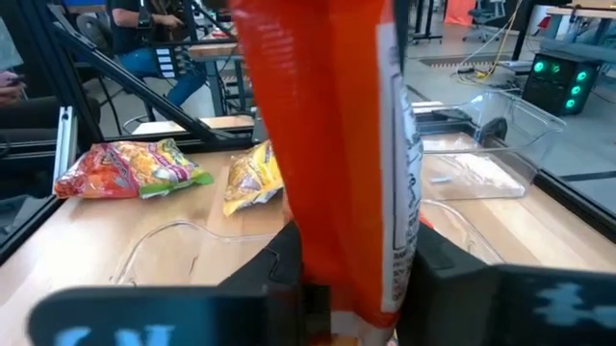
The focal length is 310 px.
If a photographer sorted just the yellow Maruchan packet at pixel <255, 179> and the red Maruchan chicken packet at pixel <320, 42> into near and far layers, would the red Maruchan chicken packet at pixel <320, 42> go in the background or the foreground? the foreground
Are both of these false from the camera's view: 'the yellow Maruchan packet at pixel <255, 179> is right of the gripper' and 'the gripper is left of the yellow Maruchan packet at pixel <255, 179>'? yes
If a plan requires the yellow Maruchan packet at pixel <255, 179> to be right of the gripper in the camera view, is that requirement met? no
